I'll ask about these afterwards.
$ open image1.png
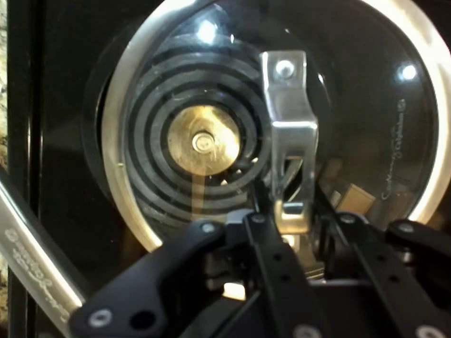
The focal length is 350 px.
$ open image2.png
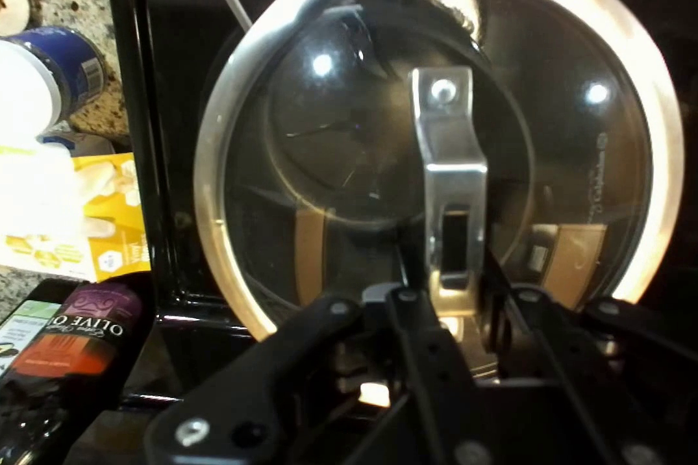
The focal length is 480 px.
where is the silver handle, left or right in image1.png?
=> right
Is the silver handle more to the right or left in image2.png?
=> right
